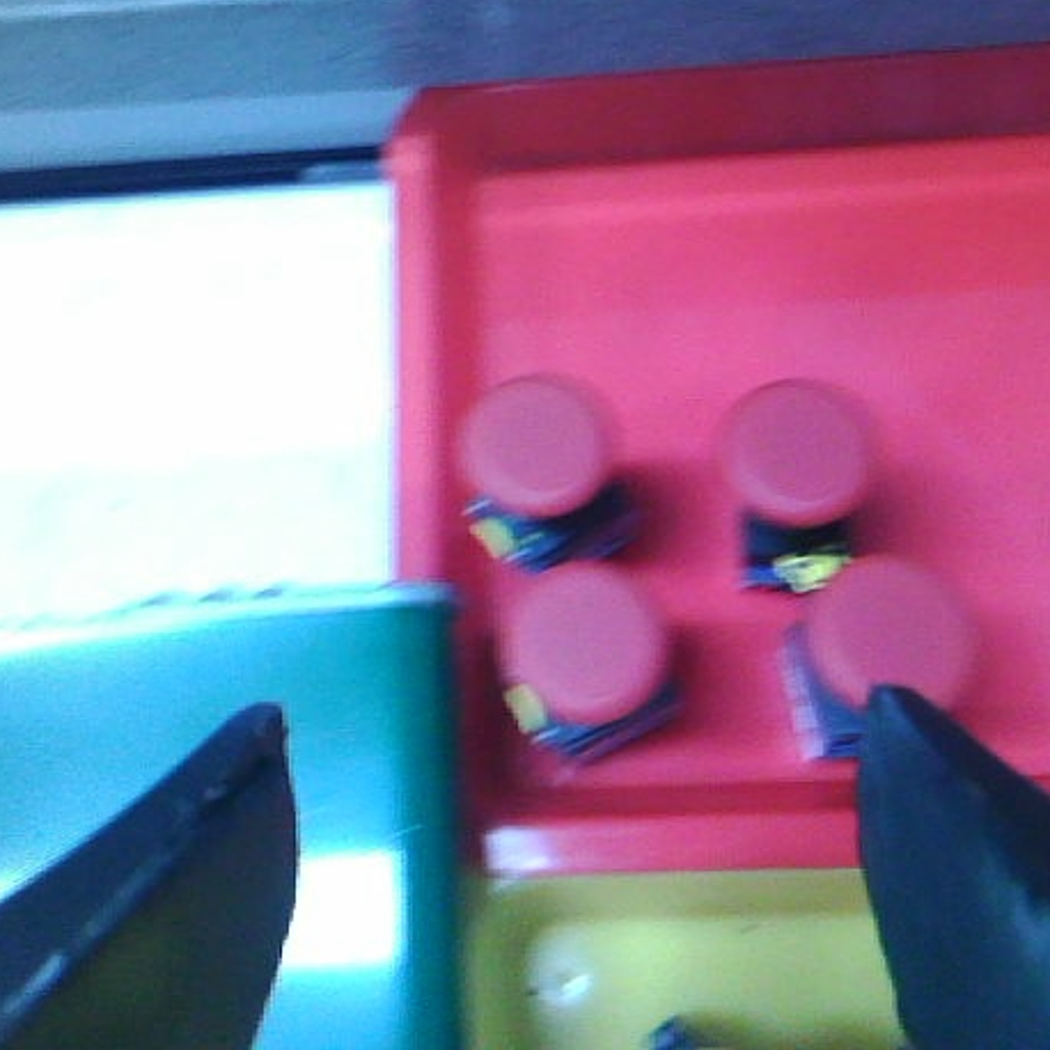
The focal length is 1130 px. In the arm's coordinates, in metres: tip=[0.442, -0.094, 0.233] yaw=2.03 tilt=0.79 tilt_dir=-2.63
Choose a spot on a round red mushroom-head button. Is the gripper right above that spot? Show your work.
Round red mushroom-head button: at (583, 631)
Spot straight below the gripper: (641, 915)
Offset right in the picture ≈ -0.009 m
Offset up in the picture ≈ 0.056 m
Picture right, in the arm's axes = (cos(yaw), sin(yaw)) = (cos(2.03), sin(2.03)) = (-0.443, 0.896)
Picture up, in the arm's axes = (-sin(yaw), cos(yaw)) = (-0.896, -0.443)
Move = offset right × picture right + offset up × picture up = -0.009 × (-0.443, 0.896) + 0.056 × (-0.896, -0.443) = (-0.046, -0.033) m
New position = tip + move = (0.442, -0.094) + (-0.046, -0.033) = (0.396, -0.127) m
Distance to move = √((-0.046)² + (-0.033)²) = 0.057 m
Lined up (within 0.02 m)? 0.057 ≥ 0.02, so no
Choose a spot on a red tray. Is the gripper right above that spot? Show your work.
Red tray: at (1041, 248)
Spot straight below the gripper: (641, 915)
Offset right in the picture ≈ 0.140 m
Offset up in the picture ≈ 0.202 m
Picture right, in the arm's axes = (cos(yaw), sin(yaw)) = (cos(2.03), sin(2.03)) = (-0.443, 0.896)
Picture up, in the arm's axes = (-sin(yaw), cos(yaw)) = (-0.896, -0.443)
Move = offset right × picture right + offset up × picture up = 0.140 × (-0.443, 0.896) + 0.202 × (-0.896, -0.443) = (-0.243, 0.036) m
New position = tip + move = (0.442, -0.094) + (-0.243, 0.036) = (0.199, -0.058) m
Distance to move = √((-0.243)² + 0.036²) = 0.246 m
Lined up (within 0.02 m)? 0.246 ≥ 0.02, so no
